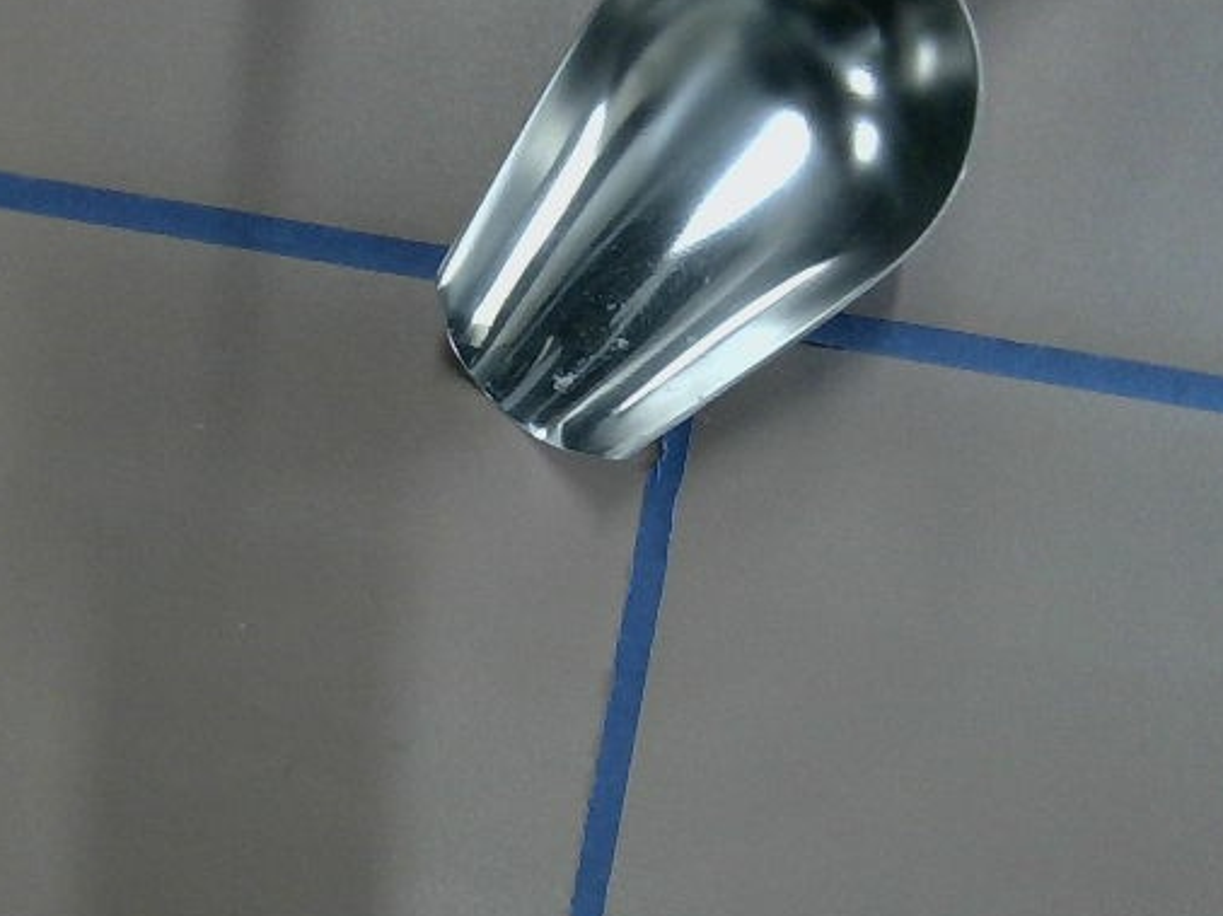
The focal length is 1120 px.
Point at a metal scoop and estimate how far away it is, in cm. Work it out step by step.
Location: (719, 177)
Edge pixels: (553, 74), (871, 286)
Span in pixels = sqrt((871 - 553)^2 + (286 - 74)^2) = 382 px
Real span: about 9.7 cm
Distance = focal length * real span / span in pixels = 1120 * 9.7 / 382 = 28.4 cm
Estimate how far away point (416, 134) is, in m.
0.314
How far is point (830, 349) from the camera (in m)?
0.317
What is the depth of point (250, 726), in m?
0.329
